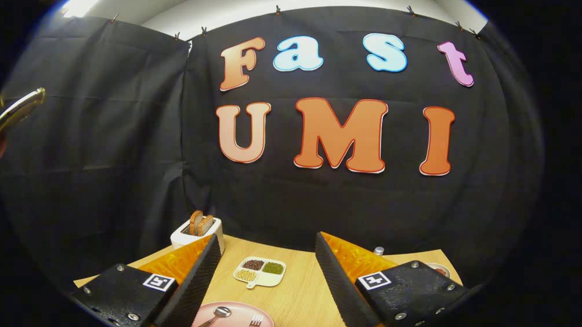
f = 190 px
What depth does the camera see pixel (413, 63) at?

56.6 cm

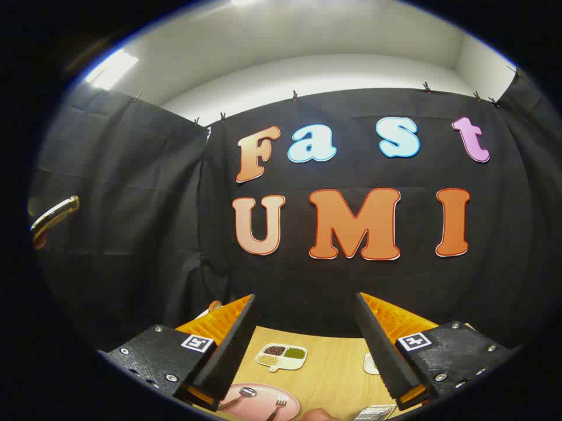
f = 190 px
What depth does the camera see the white divided dish located at (282, 356) at?

45.3 cm

